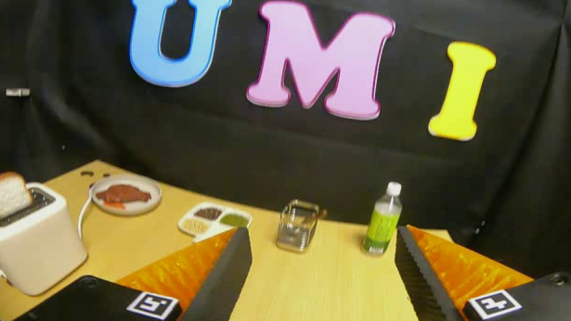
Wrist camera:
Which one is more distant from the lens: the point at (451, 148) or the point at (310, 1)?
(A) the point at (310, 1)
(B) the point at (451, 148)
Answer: (B) the point at (451, 148)
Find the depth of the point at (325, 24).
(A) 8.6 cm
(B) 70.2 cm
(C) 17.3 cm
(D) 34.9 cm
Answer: (B) 70.2 cm
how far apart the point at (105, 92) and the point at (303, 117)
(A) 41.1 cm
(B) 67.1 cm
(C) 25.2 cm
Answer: (B) 67.1 cm
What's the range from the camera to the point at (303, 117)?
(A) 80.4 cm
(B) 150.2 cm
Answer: (A) 80.4 cm
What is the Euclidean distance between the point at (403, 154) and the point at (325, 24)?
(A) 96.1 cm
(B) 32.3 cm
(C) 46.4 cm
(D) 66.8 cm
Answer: (C) 46.4 cm
